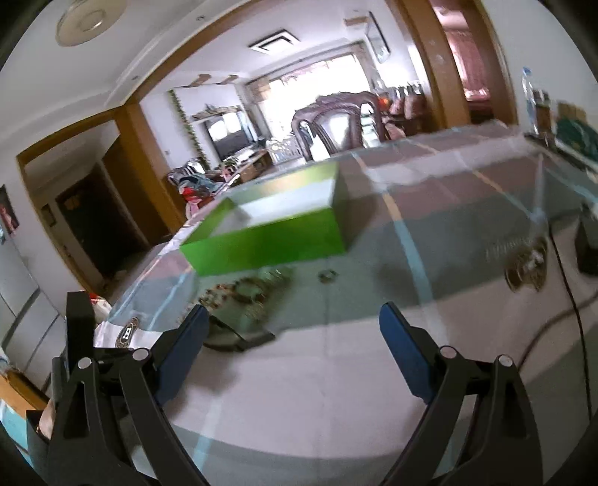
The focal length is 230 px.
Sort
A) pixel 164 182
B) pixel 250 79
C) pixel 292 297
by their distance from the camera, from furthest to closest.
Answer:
pixel 250 79
pixel 164 182
pixel 292 297

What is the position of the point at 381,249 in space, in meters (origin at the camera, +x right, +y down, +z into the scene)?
(0.110, 0.008, 0.282)

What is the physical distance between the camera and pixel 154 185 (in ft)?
9.377

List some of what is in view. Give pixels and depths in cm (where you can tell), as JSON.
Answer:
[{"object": "green box", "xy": [269, 243], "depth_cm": 31.8}, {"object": "ring", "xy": [328, 276]}, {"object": "blurred bracelets", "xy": [246, 292]}]

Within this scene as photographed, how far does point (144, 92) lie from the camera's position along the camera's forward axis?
2.239m

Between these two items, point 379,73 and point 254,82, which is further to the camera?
point 254,82

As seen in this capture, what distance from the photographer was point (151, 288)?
1.485ft

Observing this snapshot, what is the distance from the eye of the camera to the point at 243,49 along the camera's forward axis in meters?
2.932

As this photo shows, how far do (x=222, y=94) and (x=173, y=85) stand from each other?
5.365 feet

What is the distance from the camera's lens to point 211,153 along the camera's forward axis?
395.7 cm

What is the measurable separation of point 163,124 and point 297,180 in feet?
12.428

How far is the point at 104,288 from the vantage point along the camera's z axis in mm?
3108

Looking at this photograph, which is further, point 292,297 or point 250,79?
point 250,79

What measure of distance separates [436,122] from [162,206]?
371.8 cm

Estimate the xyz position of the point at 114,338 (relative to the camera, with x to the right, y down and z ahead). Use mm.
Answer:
(-380, 198, 339)

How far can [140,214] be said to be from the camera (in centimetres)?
342.1

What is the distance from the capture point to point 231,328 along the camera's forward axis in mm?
263

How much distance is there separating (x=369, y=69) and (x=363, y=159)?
223.03 inches
